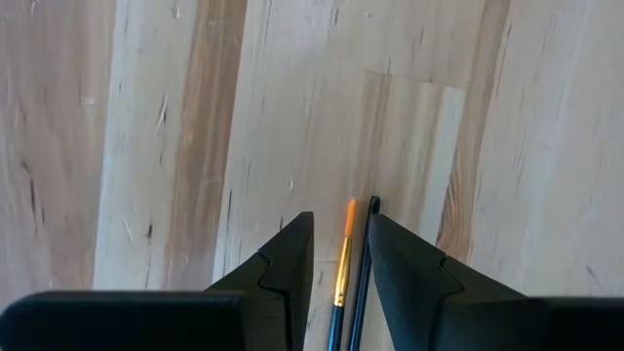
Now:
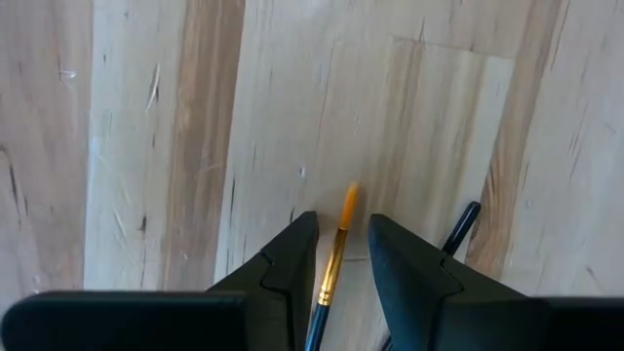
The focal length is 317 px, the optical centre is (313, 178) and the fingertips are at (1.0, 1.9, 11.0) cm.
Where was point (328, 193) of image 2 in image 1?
[313, 202]
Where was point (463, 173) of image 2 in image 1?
[428, 183]
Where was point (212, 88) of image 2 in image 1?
[212, 113]
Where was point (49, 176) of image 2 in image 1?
[65, 190]
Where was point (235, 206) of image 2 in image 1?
[232, 214]
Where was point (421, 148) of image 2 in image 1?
[392, 163]
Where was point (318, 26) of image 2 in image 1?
[302, 61]
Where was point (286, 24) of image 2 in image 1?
[276, 60]
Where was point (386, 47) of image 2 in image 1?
[360, 79]
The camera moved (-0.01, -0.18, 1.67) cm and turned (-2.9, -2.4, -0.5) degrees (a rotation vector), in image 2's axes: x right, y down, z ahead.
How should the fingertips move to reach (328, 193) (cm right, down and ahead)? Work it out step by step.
Same point in image 1: (313, 202)
Lens distortion: small
With the camera's turn undone = (313, 202) rotated by (2.9, 2.4, 0.5) degrees = (326, 186)
Parallax in y = 186 - 193 = -7 px, too small to triangulate
Depth ≈ 10.5 cm
Right of the camera = (x - centre x) * depth / focal length = (328 - 313) * 10.5 / 317 = 0.5 cm
Down from the camera = (y - centre y) * depth / focal length = (193 - 178) * 10.5 / 317 = 0.5 cm
Offset = (right, down, depth) - fingertips = (0.5, 0.5, 10.5) - (1.0, 1.9, 11.0) = (-0.5, -1.4, -0.5) cm
Between the fingers? maybe
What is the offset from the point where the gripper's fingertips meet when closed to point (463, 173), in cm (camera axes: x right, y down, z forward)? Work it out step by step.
Same point in image 1: (428, 183)
Lens distortion: small
With the camera's turn undone = (428, 183) rotated by (2.9, 2.4, 0.5) degrees = (443, 168)
Parallax in x = 443 - 463 = -20 px
Pixels from centre = 443 - 313 = 130 px
Depth = (focal length * move right - pixels from centre * move ahead) / parallax = (317 * (-0.01) - 130 * 1.67) / (-20) = (-3.17 - 217.1) / (-20) = -220.27 / (-20) = 11.0 cm
Right of the camera = (x - centre x) * depth / focal length = (463 - 313) * 11.0 / 317 = 5.2 cm
Down from the camera = (y - centre y) * depth / focal length = (173 - 178) * 11.0 / 317 = -0.2 cm
Offset = (right, down, depth) - fingertips = (5.2, -0.2, 11.0) - (1.0, 1.9, 11.0) = (4.2, -2.1, 0.0) cm
Between the fingers? no
